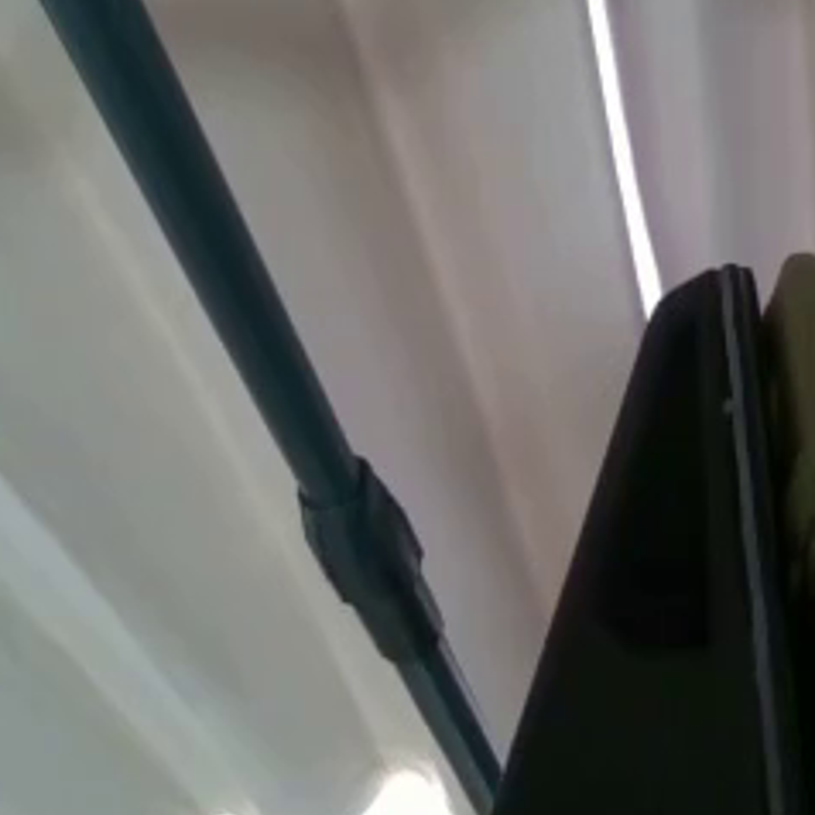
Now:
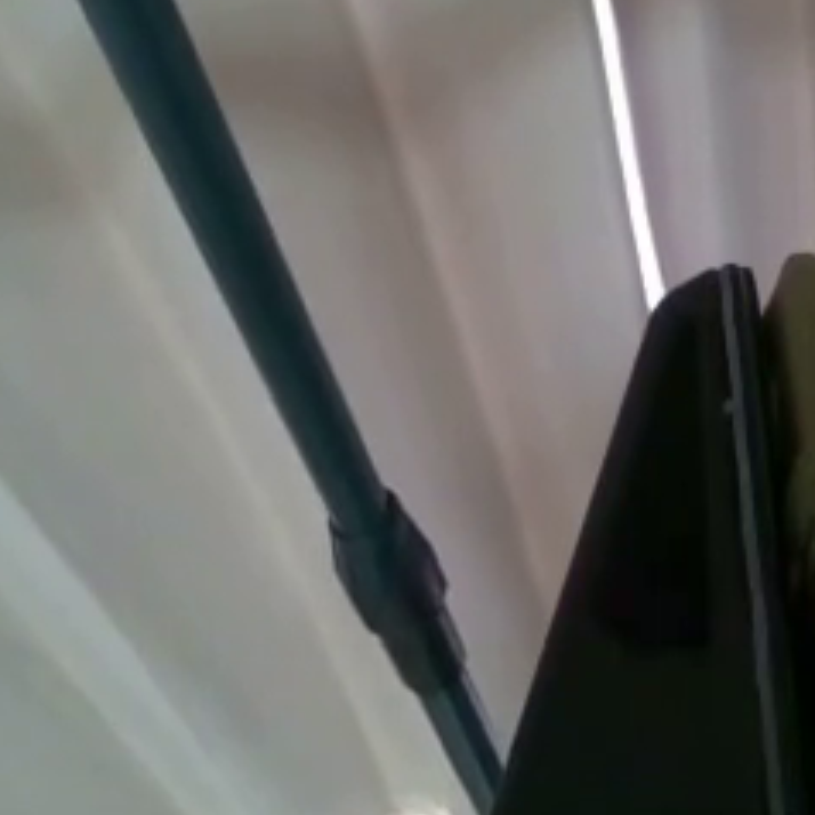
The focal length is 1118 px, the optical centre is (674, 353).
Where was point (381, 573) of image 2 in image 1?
[354, 543]
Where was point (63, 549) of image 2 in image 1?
[37, 509]
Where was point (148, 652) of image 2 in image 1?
[128, 611]
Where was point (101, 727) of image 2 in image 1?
[82, 686]
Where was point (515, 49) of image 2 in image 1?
out of view
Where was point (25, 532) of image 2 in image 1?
out of view
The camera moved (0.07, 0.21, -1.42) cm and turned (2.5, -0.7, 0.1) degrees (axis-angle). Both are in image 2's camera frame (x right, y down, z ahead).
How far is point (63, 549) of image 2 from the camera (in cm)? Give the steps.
In image 1: (37, 509)
Lens distortion: small
With the camera's turn undone = (37, 509) rotated by (-2.5, 0.7, -0.1) degrees = (51, 559)
Parallax in x = 51 − 63 = -12 px
Pixels from centre = 51 − 674 = -623 px
Depth = (focal length × move right − pixels from centre × move ahead) ÷ parallax = (1118 × 0.07 − (-623) × (-1.42)) ÷ (-12) = (78.26 − 884.66) ÷ (-12) = -806.4 ÷ (-12) = 67.2 cm
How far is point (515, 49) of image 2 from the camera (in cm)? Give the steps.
In image 1: out of view, so can't triangulate
Depth ≈ 52.0 cm
